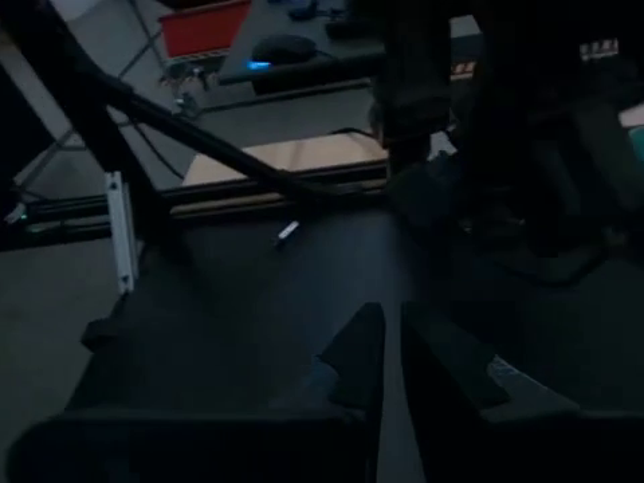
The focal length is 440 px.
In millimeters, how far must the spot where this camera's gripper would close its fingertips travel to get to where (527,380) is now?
46

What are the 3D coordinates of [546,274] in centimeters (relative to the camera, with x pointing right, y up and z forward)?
(23.1, -3.4, 43.3)

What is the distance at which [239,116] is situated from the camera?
2.615 m

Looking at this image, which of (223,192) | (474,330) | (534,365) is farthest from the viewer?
(223,192)

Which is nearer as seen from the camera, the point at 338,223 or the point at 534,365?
the point at 534,365

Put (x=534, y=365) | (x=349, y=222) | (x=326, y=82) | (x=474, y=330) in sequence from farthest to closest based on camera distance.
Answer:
(x=326, y=82)
(x=349, y=222)
(x=474, y=330)
(x=534, y=365)

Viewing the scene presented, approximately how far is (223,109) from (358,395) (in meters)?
2.853

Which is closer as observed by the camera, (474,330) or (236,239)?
(474,330)

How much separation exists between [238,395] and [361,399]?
386 millimetres

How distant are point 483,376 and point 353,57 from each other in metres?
0.773

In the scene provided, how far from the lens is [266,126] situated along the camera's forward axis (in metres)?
2.447

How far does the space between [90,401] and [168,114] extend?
32.1 centimetres

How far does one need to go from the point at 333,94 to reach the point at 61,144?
1776 millimetres

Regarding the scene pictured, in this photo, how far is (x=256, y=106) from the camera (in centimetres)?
265.9

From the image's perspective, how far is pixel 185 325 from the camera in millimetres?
494

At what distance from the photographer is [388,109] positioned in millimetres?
459

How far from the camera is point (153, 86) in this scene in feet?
9.972

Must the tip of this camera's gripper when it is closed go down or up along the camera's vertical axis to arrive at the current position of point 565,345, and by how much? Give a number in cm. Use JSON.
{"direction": "down", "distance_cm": 7.5}

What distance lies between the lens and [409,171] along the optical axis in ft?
1.108

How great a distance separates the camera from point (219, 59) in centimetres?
248.3

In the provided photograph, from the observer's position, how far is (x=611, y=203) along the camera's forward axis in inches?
7.57

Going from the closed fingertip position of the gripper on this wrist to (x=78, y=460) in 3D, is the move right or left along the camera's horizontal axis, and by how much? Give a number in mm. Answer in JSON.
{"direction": "left", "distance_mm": 36}

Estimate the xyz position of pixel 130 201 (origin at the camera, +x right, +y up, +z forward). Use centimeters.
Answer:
(-25.1, 5.2, 58.6)

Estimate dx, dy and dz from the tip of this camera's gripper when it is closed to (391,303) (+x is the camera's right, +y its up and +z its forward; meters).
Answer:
(0.056, -0.047, 0.345)

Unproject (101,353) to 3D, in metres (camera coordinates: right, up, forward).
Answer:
(-0.244, -0.124, 0.493)

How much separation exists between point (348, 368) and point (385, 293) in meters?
0.402
